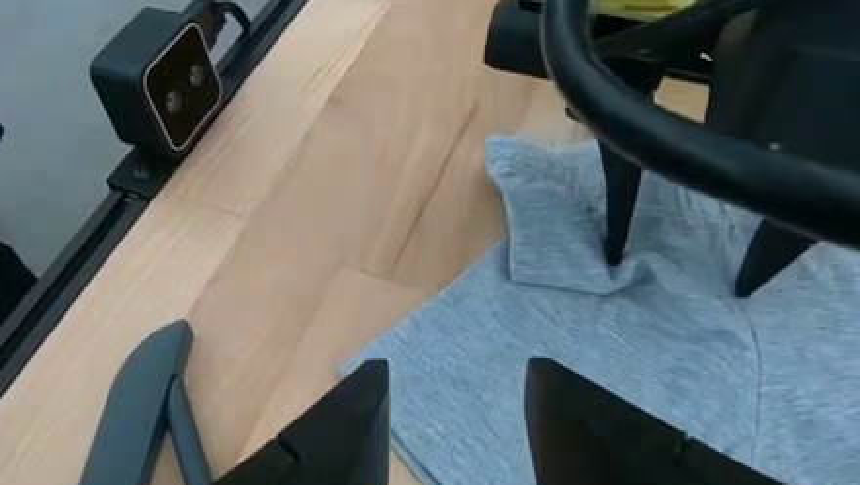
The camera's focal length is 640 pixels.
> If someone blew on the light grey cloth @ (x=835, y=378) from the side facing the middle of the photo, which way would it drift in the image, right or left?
right
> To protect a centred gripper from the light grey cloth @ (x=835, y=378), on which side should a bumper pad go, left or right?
right
